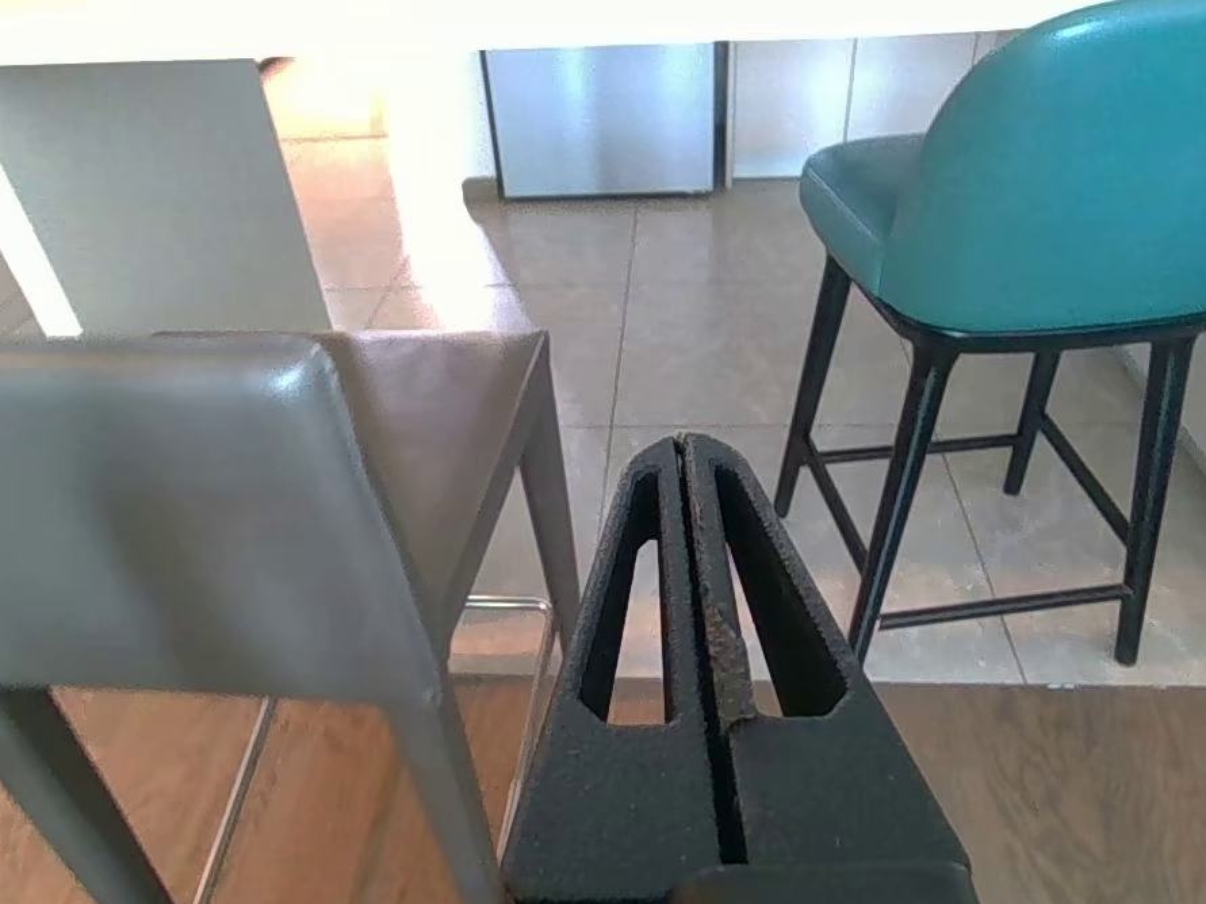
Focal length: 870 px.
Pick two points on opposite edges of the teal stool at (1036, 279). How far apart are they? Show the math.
Real size: about 47.5 cm
Edge pixels: (803, 171), (1191, 352)
Size in the image = sqrt((1191 - 803)^2 + (352 - 171)^2) = 428 px
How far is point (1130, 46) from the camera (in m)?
0.628
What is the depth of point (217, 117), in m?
1.206
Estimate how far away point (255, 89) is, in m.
1.301
